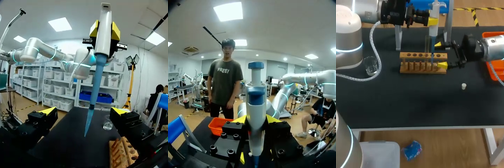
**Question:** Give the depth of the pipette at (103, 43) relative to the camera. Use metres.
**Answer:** 0.10

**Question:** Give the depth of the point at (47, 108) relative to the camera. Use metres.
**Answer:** 2.07

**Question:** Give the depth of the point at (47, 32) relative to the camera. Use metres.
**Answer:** 2.05

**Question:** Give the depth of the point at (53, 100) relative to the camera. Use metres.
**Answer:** 2.07

